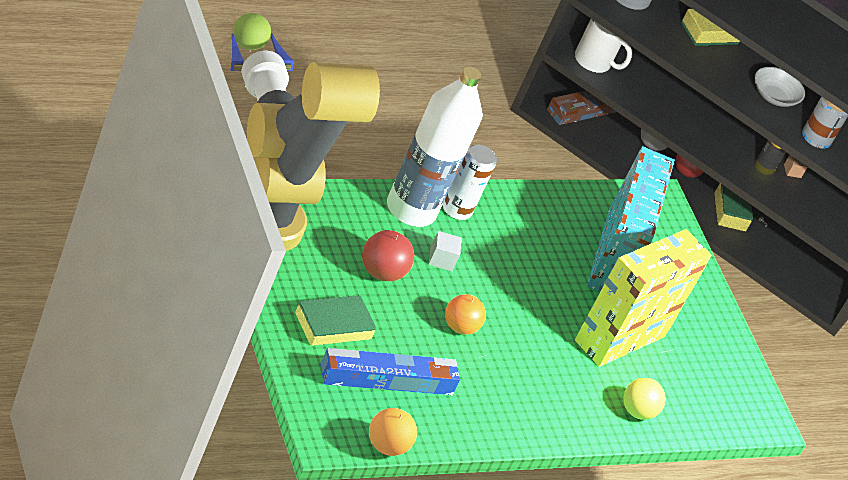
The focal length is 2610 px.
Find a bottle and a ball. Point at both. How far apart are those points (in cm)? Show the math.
Bottle: at (437, 151), depth ≈ 419.2 cm
Ball: at (644, 398), depth ≈ 411.8 cm
Gap in the image plane ≈ 51.1 cm
Depth gap = 419.2 - 411.8 = 7.4 cm
Distance = √(gap in the image plane² + depth gap²) = √(51.1² + 7.4²) = 51.6 cm
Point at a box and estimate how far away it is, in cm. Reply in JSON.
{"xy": [632, 213], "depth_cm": 426.3}
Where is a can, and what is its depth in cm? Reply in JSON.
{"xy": [469, 182], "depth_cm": 428.9}
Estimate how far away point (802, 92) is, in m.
5.316
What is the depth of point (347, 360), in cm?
399.4
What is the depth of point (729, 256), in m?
5.443
